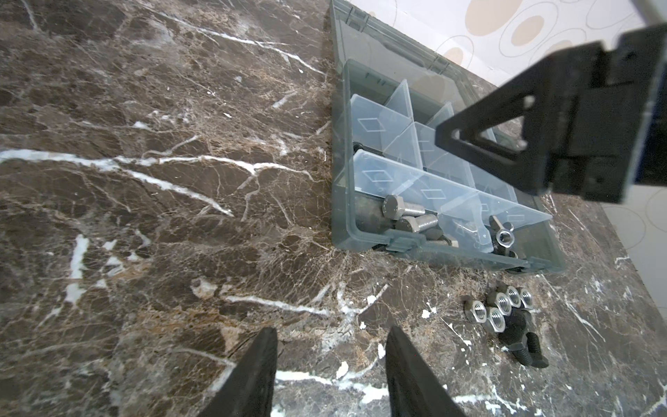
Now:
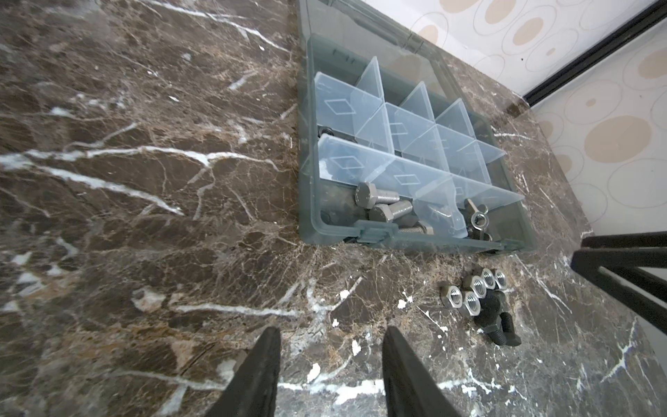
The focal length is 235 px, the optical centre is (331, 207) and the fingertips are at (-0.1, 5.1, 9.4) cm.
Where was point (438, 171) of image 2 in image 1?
[464, 187]
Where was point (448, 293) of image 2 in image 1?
[472, 308]
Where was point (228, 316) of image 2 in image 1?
[268, 309]
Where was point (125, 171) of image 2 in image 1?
[188, 176]
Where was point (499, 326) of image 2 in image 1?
[524, 344]
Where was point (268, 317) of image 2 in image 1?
[303, 314]
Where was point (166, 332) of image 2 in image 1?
[217, 318]
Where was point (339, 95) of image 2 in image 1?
[370, 114]
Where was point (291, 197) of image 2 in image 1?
[324, 206]
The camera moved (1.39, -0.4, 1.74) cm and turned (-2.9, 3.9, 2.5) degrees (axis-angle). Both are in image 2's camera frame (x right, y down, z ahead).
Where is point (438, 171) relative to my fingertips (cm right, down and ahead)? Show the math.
Match in image 1: (464, 187)
Lens distortion: small
Without the rotation = (464, 187) rotated by (2.9, -3.9, -2.5) degrees = (443, 171)
Disparity in x = 443 − 438 = 5 px, too small to triangulate
Depth by eye ≈ 23.3 cm
Right of the camera ≈ 10.6 cm
Down from the camera ≈ -3.3 cm
Offset = (right, down, depth) − fingertips = (10.6, -3.3, 23.3) − (-0.1, 5.1, 9.4) = (10.7, -8.4, 13.9) cm
Would closing now pinch that exact spot? no
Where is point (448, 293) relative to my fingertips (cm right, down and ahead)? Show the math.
Match in image 1: (472, 308)
Lens distortion: small
Without the rotation = (472, 308) rotated by (2.9, -3.9, -2.5) degrees = (452, 285)
Disparity in y = 285 − 293 = -8 px, too small to triangulate
Depth by eye ≈ 24.7 cm
Right of the camera ≈ 12.3 cm
Down from the camera ≈ 8.5 cm
Offset = (right, down, depth) − fingertips = (12.3, 8.5, 24.7) − (-0.1, 5.1, 9.4) = (12.4, 3.4, 15.3) cm
Would closing now pinch that exact spot? no
